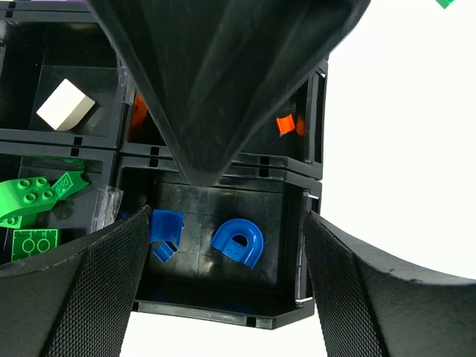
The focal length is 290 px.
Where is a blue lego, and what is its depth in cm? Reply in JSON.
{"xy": [239, 232], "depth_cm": 28.1}
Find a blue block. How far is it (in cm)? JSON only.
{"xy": [164, 252], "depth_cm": 29.3}
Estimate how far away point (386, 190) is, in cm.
29.8
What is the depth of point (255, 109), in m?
0.09
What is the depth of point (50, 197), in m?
0.29
